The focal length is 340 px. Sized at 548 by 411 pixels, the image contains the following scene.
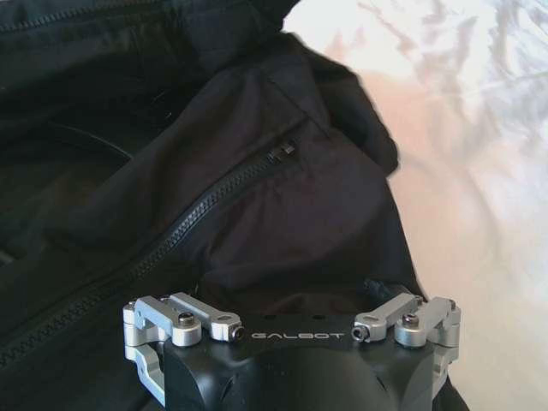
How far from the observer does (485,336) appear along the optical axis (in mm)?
240

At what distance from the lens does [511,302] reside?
0.262 m

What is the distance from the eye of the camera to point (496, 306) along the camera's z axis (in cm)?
25.7

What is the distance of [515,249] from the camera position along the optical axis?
294 millimetres

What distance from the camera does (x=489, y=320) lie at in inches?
9.78

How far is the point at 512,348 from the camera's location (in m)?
0.239

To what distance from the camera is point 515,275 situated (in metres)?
0.278

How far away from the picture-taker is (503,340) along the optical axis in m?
0.241
